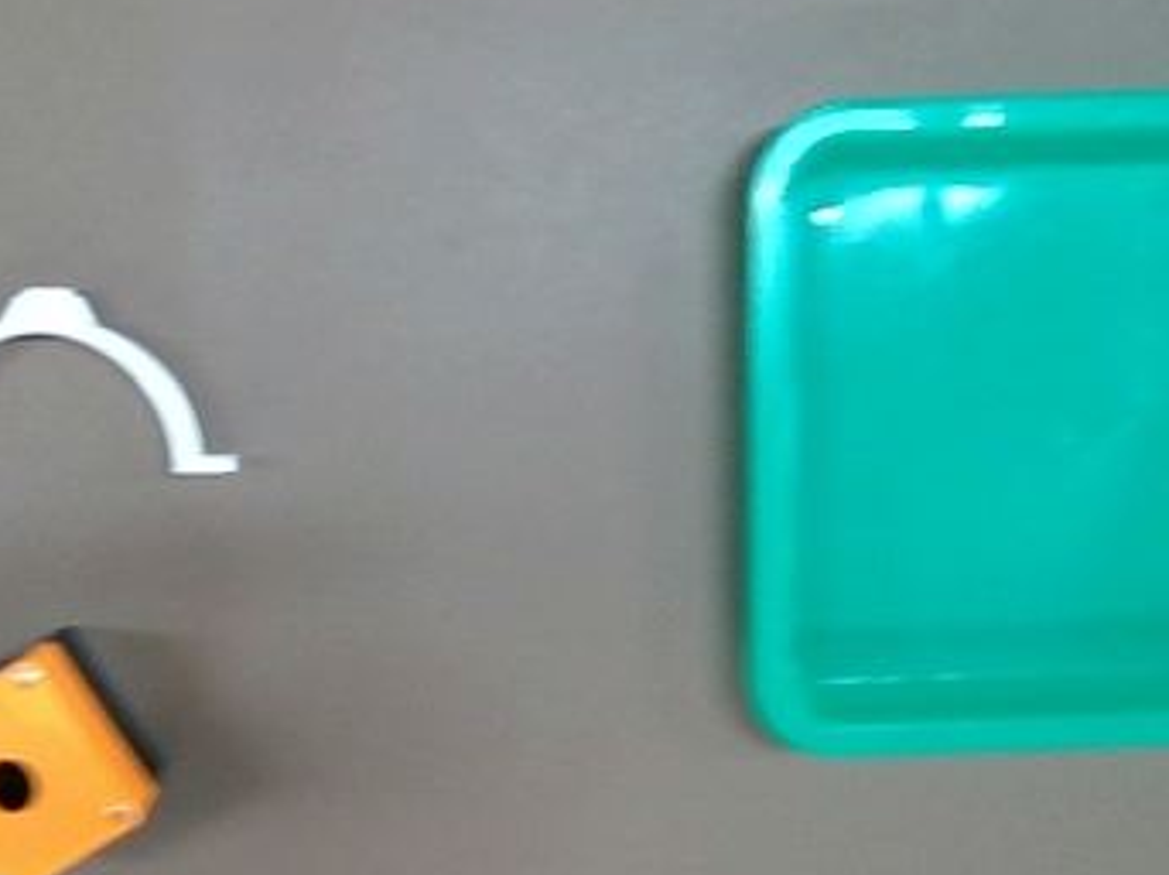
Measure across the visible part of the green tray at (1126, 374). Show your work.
Real size ≈ 26.2 cm
Edges: (1115, 93), (1133, 742)
Apparent size = √((1133 - 1115)² + (742 - 93)²) = 649 px
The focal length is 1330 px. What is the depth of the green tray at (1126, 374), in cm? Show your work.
Depth = focal length · real size / apparent size = 1330 · 26.2 / 649 = 53.7 cm
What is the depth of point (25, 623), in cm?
56.6
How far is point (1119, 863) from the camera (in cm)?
58.6
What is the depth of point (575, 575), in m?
0.56
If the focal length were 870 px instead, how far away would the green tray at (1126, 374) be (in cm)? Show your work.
Depth = focal length · real size / apparent size = 870 · 26.2 / 649 = 35.1 cm
